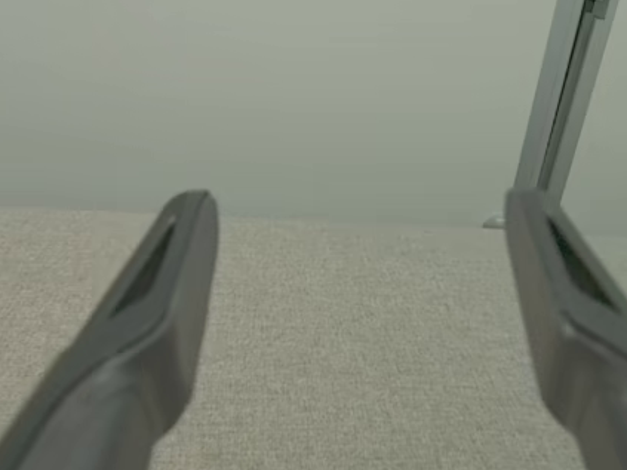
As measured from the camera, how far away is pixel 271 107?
699mm

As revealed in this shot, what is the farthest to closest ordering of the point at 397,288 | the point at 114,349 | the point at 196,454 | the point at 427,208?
the point at 427,208, the point at 397,288, the point at 196,454, the point at 114,349

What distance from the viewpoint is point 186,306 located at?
0.089m

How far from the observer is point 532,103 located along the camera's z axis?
72.7 cm

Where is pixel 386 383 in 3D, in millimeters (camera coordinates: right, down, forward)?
(32, 64, 327)

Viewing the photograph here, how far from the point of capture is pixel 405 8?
663mm

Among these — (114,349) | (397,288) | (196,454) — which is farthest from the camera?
(397,288)

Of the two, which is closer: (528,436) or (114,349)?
(114,349)

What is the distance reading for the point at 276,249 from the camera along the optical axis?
1.425 feet

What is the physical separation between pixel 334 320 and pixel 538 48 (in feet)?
1.488

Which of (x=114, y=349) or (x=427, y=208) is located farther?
(x=427, y=208)

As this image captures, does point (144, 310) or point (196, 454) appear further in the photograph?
point (196, 454)

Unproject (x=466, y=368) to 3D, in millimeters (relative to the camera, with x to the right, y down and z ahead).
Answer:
(70, 61, 341)

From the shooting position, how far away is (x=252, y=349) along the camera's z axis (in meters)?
0.343

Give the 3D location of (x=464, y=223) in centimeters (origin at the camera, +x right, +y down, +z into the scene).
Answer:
(16.4, -1.0, 78.7)

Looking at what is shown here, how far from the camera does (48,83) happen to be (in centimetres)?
66.8

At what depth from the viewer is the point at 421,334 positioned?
363mm

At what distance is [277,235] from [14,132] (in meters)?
0.357

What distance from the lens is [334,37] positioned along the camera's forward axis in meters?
0.671

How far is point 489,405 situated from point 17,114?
0.531m

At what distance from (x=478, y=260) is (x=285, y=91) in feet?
1.049

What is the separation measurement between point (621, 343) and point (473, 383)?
266 mm

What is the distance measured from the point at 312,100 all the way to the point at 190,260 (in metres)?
0.621
